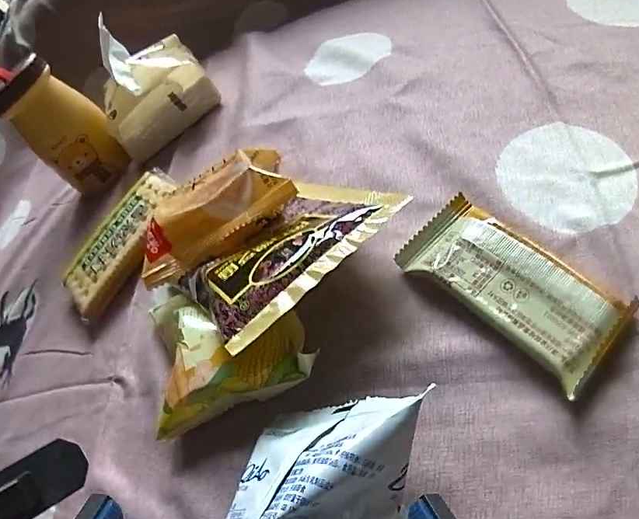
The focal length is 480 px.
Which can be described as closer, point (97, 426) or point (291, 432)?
point (291, 432)

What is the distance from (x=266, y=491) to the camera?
13.0 cm

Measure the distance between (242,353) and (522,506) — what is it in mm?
120

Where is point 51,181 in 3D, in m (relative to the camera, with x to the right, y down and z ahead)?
(-0.284, -0.099, 0.462)

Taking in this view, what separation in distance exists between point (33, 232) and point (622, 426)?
1.566 feet

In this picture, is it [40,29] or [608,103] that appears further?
[40,29]

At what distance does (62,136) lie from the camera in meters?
0.352

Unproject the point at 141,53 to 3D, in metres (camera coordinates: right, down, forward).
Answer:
(-0.151, -0.197, 0.389)

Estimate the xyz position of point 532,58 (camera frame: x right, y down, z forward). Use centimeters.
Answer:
(12.7, -12.6, 25.1)

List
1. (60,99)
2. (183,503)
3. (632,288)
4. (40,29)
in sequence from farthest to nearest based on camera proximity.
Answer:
1. (40,29)
2. (60,99)
3. (183,503)
4. (632,288)

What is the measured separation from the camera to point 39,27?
49.7 cm

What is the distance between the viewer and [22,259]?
0.390 meters

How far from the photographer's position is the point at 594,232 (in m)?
0.173

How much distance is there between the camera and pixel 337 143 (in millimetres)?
275

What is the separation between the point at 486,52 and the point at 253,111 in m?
0.164

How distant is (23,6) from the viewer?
1.662ft

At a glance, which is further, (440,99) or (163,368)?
(440,99)

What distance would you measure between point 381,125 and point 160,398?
192mm

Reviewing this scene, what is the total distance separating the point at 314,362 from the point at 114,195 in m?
0.264

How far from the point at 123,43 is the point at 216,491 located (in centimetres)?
52.0

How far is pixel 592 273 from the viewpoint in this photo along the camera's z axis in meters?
0.163

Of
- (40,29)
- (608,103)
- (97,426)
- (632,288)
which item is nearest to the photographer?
(632,288)

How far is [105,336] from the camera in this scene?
0.274m
